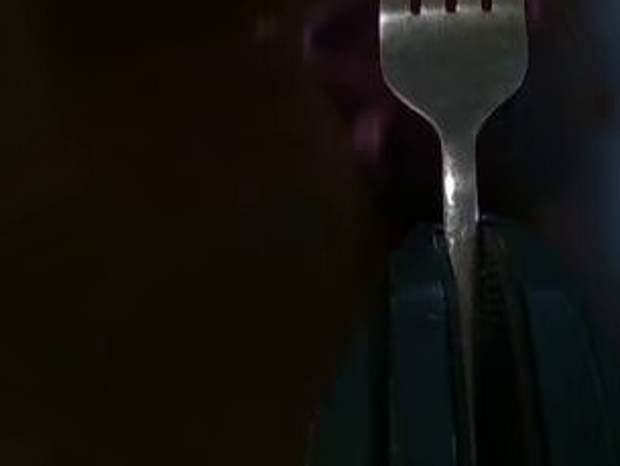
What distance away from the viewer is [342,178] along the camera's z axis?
34.9 cm

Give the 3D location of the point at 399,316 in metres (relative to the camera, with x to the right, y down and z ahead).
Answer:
(0.009, 0.008, 0.084)

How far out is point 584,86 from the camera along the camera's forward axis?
0.359 meters

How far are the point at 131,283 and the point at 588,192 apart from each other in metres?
0.177

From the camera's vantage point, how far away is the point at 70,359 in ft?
0.978

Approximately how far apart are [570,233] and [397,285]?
215mm

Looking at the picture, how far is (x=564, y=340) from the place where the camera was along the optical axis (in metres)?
0.079

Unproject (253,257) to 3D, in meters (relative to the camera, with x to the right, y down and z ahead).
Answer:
(-0.022, 0.009, 0.321)

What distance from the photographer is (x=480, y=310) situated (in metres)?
0.093

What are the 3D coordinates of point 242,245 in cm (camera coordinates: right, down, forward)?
(-2.6, 0.4, 32.9)

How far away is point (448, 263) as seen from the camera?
9.5 cm

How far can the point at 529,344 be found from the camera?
7.9 centimetres

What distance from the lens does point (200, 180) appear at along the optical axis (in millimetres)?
368

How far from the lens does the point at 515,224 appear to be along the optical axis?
10.1 cm

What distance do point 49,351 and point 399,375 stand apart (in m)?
0.249
